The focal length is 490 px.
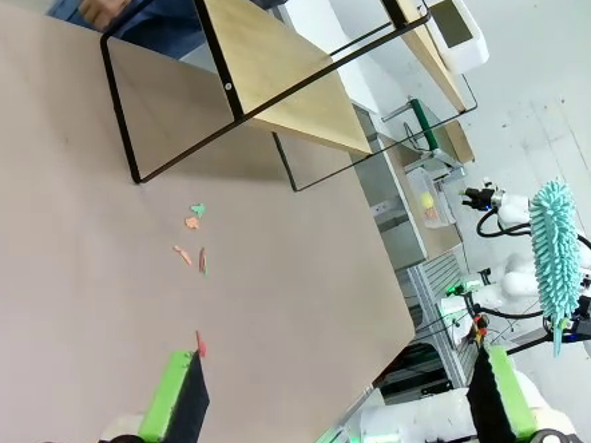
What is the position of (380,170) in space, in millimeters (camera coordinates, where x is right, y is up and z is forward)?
(390, 234, 2200)

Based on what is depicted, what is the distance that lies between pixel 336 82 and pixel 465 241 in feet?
9.445

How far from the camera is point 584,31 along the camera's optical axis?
9.702 ft

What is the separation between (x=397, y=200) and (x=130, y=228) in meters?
1.823

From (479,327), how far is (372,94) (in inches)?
47.39

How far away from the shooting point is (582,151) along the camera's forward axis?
120.40 inches

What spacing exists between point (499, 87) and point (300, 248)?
313.6cm

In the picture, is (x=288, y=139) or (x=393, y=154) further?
(x=393, y=154)

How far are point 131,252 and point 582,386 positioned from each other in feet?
12.225

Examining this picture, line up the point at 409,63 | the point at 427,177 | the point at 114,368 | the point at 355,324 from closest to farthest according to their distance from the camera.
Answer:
the point at 114,368 → the point at 355,324 → the point at 427,177 → the point at 409,63

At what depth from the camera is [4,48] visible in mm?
418

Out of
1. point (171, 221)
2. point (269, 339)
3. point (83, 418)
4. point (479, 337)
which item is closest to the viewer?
point (83, 418)

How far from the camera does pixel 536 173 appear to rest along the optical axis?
3249 millimetres

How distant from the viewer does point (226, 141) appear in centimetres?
74.3

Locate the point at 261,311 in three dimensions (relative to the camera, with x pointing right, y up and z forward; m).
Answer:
(-0.047, -0.122, 0.650)

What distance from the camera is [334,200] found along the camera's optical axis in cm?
103.6

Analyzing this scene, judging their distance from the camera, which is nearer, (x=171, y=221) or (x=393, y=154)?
(x=171, y=221)

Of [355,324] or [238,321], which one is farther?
[355,324]

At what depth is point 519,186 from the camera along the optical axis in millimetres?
3318

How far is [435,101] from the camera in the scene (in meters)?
3.426

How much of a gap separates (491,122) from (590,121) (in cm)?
76.5

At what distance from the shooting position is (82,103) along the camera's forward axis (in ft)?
1.631

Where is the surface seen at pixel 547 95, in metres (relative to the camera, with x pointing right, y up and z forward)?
(1.854, 0.929, 3.162)
